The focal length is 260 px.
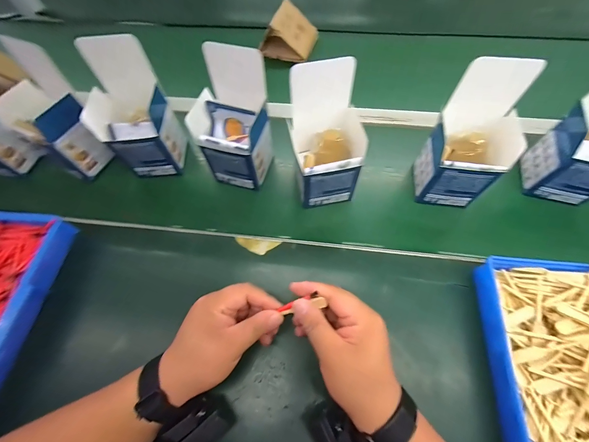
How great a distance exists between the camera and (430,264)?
18.35 inches

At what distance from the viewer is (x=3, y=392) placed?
1.171 feet

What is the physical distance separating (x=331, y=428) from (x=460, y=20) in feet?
3.396

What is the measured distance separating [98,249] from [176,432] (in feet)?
0.905

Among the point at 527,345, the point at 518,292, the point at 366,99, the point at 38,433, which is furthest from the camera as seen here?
the point at 366,99

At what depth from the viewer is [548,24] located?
724mm

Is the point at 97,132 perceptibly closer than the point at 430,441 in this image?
No

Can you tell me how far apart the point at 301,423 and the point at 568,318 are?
316 mm

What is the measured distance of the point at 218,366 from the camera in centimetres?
25.8

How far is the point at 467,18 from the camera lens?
0.762 m

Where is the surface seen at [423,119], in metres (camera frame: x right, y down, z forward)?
(0.257, -0.202, 0.527)

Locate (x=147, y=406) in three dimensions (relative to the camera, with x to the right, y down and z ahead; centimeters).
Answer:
(-13.3, 16.7, 23.8)

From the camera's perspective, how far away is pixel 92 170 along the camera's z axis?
17.91 inches

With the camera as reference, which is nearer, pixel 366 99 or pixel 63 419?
pixel 63 419

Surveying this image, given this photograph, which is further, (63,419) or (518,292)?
(518,292)

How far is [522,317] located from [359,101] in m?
0.780

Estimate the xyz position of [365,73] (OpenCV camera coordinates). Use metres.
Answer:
(0.225, -0.467, 0.840)

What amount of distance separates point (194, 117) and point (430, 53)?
30.19 inches

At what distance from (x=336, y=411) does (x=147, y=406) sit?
0.175 meters

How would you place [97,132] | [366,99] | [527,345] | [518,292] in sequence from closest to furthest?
[527,345]
[518,292]
[97,132]
[366,99]

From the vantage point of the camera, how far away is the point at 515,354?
0.965ft

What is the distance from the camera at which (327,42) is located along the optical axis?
77.2 centimetres

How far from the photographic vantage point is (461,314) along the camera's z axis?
33.8cm
